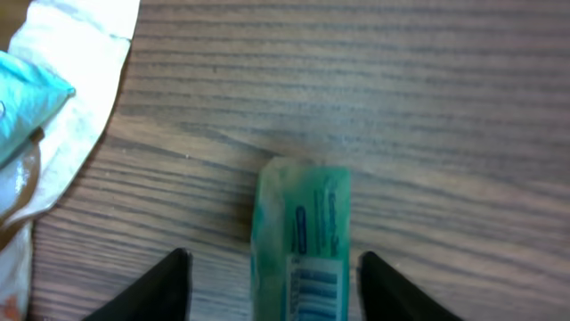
**what's the in-plane offset to the teal packet at (301,210) from the tool tip's line
In millimeters, please.**
right: 6 / up: 24

